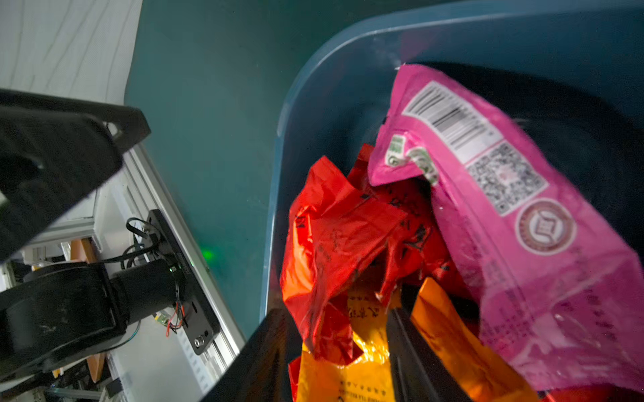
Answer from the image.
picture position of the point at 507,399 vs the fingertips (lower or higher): lower
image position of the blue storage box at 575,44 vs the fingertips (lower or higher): higher
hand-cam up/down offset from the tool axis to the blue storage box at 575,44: 0.098 m up
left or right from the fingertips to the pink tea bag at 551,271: right
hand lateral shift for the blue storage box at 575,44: 0.082 m to the right
